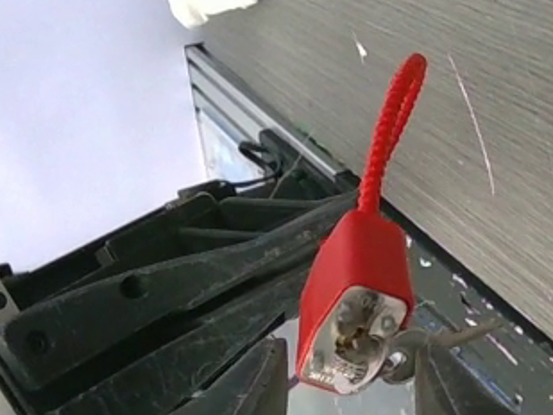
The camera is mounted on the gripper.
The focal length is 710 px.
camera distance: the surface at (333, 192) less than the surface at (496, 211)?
No.
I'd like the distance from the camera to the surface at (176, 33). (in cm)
79.5 cm.
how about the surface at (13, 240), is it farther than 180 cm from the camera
No.
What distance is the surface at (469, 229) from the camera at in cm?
41.1 cm.
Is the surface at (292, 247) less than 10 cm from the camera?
No.
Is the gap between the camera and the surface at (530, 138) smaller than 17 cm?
No.
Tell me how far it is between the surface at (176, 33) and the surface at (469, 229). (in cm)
48.6 cm.
